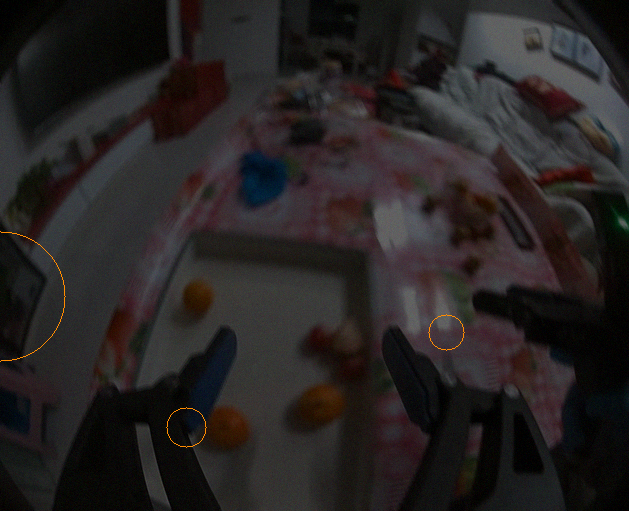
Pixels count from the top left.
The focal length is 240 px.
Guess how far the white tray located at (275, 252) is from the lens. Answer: The white tray located at (275, 252) sits about 27.0 centimeters away.
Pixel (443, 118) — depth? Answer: The camera is 139.7 centimeters from pixel (443, 118).
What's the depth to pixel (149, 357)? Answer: It's roughly 18.3 centimeters from the lens.
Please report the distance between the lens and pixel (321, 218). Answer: About 33.3 centimeters.
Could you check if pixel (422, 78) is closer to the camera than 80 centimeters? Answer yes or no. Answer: no
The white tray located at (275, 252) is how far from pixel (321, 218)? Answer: Around 9.8 centimeters, point to point.
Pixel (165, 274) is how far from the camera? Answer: Looks like 25.6 centimeters.
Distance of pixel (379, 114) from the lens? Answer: The depth is 82.1 centimeters.
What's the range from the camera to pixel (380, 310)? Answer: About 25.6 centimeters from the camera.
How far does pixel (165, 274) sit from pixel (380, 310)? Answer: approx 25.5 centimeters
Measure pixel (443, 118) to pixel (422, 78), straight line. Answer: It comes to 94.5 centimeters.
